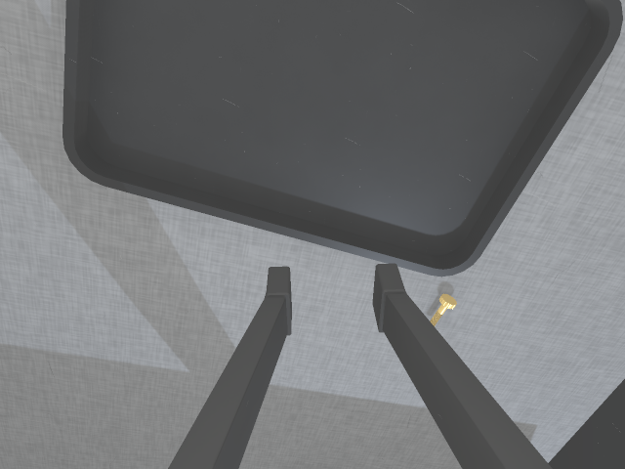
Input: Tell me the depth offset from pixel (98, 80) to the bolt at pixel (445, 303).
(A) 4.2 cm (B) 8.8 cm
Output: B
Input: Tell me the depth offset from the tray at pixel (332, 111) to pixel (372, 351).
(A) 25.1 cm (B) 12.4 cm (C) 51.1 cm
Output: B
Input: Tell me the depth offset from pixel (589, 74) to pixel (18, 438).
(A) 22.1 cm (B) 43.9 cm
Output: A
